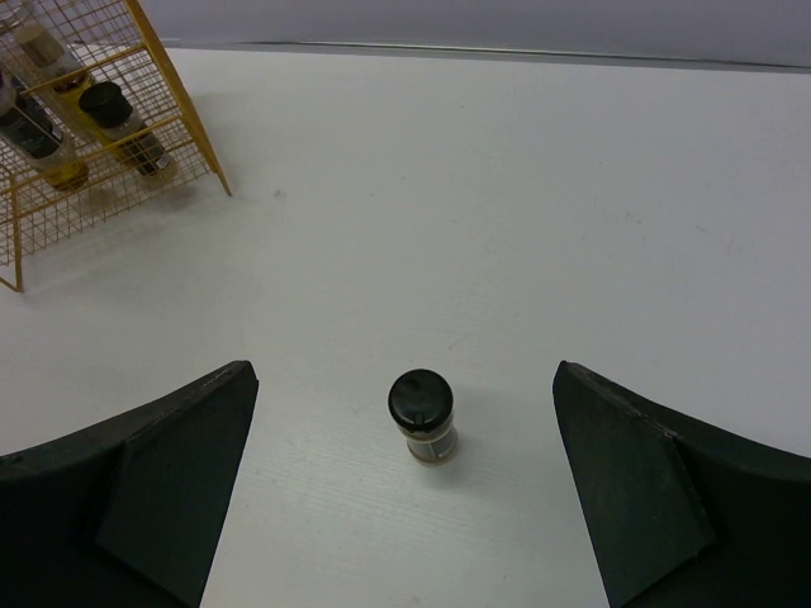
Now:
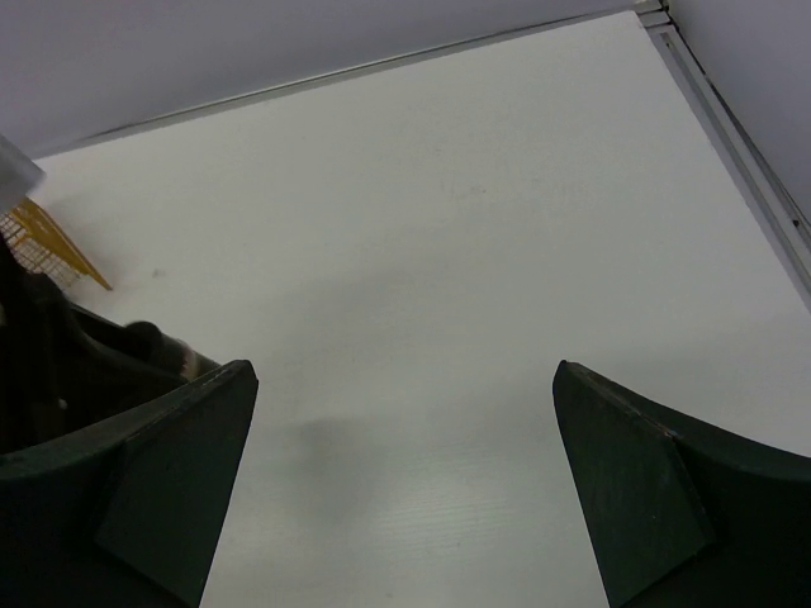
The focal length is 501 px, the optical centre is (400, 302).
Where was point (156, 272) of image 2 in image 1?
[277, 193]
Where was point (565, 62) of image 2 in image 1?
[768, 112]
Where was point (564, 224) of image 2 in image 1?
[716, 284]
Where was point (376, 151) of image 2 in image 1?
[533, 143]
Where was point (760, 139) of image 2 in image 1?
out of view
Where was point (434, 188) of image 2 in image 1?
[583, 200]
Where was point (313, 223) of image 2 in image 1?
[447, 195]
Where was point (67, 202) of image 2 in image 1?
[212, 98]
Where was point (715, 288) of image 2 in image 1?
out of view
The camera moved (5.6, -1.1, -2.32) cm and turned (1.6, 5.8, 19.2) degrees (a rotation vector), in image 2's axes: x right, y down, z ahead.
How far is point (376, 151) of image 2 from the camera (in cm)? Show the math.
In image 1: (533, 143)
Lens distortion: small
Without the rotation = (533, 143) rotated by (-1.6, -5.8, -19.2) degrees = (425, 135)
Disparity in x = 425 - 376 = 49 px
Pixels from centre = 425 - 400 = 25 px
Depth = (focal length · move right - pixels from centre · move ahead) / disparity = (501 · 5.6 - 25 · (-2.32)) / 49 = (2805.6 - (-58)) / 49 = 2863.6 / 49 = 58.4 cm
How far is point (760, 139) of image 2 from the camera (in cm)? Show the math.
In image 1: out of view, so can't triangulate
Depth ≈ 52.3 cm
